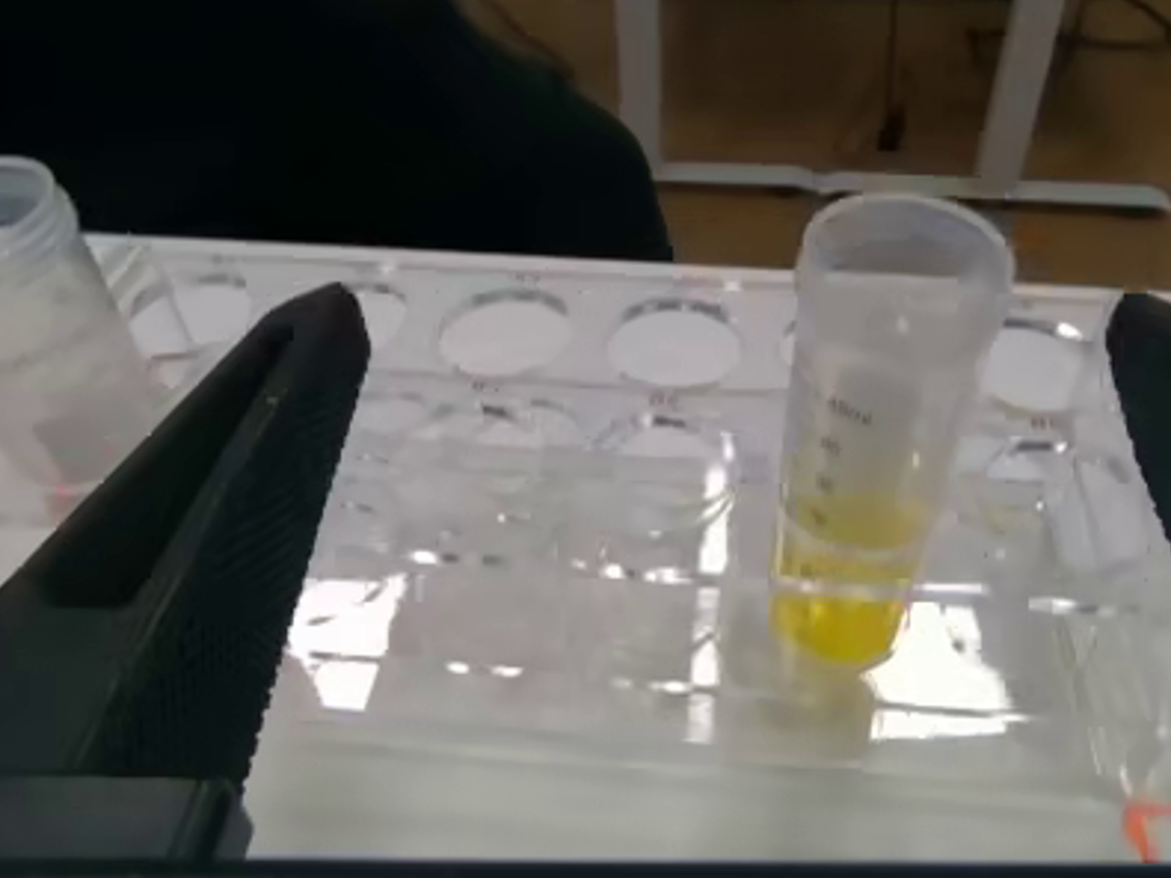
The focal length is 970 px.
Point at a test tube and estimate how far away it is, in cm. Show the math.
Pixel: (905, 265)
Opposite edges: (789, 407), (956, 449)
Apparent span = sqrt((956 - 789)^2 + (449 - 407)^2) = 172 px
Actual span: about 2.6 cm
Distance from the camera = focal length * actual span / apparent span = 970 * 2.6 / 172 = 14.7 cm
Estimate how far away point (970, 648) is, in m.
0.23
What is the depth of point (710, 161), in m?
1.78
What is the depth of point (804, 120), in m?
1.89
